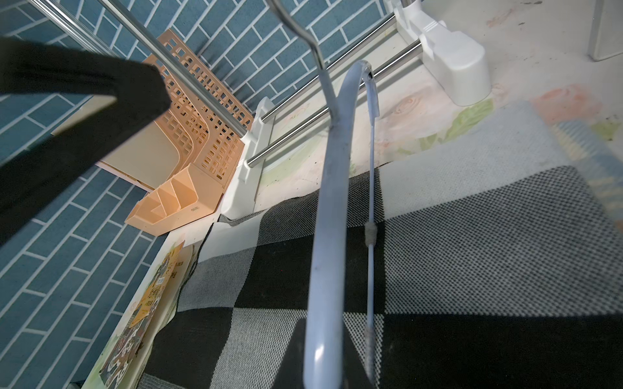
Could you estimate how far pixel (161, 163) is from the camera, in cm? 59.6 cm.
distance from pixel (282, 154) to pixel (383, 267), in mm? 334 mm.
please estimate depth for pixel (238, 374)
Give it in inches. 7.6 in.
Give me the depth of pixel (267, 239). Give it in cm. 27.4 cm.
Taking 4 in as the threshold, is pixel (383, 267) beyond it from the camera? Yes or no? Yes.
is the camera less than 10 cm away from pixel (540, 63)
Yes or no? No.
